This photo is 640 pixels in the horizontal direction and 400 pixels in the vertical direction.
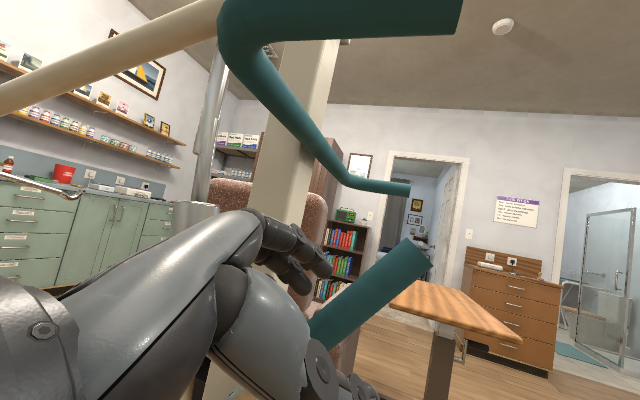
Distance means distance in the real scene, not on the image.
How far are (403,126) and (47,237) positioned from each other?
366.9 centimetres

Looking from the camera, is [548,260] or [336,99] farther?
[336,99]

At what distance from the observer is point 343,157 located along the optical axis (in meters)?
3.550

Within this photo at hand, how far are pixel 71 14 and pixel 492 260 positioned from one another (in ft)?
15.288

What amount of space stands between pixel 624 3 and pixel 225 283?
2.834m

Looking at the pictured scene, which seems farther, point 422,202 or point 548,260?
point 422,202

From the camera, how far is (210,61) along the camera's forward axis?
3276 mm

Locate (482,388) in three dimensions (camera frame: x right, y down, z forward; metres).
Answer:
(1.222, 1.418, 1.895)

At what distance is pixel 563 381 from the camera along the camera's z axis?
231.7cm

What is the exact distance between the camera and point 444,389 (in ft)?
2.588

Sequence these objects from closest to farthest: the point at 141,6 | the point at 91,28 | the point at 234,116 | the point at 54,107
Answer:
1. the point at 54,107
2. the point at 91,28
3. the point at 141,6
4. the point at 234,116

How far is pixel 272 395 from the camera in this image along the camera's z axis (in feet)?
0.268

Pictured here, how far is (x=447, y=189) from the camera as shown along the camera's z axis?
11.749ft

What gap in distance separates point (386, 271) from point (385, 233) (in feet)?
21.797

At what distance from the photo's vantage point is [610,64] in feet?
6.874

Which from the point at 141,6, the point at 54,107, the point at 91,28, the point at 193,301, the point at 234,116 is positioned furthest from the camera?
the point at 234,116

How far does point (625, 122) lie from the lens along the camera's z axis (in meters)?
2.691

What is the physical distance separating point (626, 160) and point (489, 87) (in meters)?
1.613

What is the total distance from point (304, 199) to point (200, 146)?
0.172m

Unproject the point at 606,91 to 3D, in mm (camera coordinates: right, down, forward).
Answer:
(2727, -1033, 2398)

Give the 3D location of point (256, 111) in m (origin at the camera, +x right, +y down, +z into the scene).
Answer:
(-1.034, -1.441, 4.103)

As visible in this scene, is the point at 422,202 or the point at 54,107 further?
the point at 422,202

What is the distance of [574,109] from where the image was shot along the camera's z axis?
274.9 cm
